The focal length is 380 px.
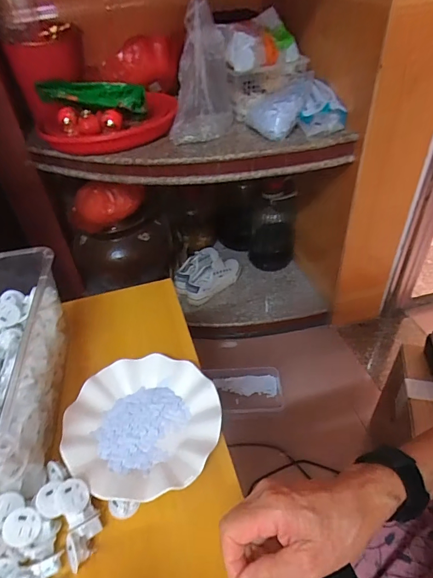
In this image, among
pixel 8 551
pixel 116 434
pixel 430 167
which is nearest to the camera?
pixel 8 551

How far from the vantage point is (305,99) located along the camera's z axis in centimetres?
88.7

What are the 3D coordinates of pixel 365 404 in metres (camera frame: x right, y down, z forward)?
(0.404, 0.316, 1.020)

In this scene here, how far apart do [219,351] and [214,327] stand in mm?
91

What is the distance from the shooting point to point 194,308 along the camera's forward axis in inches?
50.06

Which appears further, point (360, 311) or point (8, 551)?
point (360, 311)

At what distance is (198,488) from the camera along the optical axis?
0.39 metres

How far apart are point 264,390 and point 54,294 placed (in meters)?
0.72

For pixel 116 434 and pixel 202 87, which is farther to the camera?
pixel 202 87

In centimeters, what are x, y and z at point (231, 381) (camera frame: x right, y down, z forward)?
(4.4, 27.2, 109.0)

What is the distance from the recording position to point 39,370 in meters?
0.43

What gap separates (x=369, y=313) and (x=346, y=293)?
12.8 centimetres

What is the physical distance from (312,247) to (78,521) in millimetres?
1118

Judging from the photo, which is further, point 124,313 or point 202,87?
point 202,87

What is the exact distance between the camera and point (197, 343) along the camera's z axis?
4.066ft

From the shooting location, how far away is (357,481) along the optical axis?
294mm

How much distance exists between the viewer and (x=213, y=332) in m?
1.23

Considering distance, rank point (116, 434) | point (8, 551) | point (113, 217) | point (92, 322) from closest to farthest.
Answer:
point (8, 551), point (116, 434), point (92, 322), point (113, 217)

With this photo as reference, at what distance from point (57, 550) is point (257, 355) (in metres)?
0.93

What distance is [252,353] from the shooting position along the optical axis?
1.24 metres

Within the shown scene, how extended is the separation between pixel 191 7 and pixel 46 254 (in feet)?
2.09

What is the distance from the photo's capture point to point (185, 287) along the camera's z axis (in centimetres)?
127.4

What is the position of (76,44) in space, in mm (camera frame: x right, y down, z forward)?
(-379, -653, 1066)
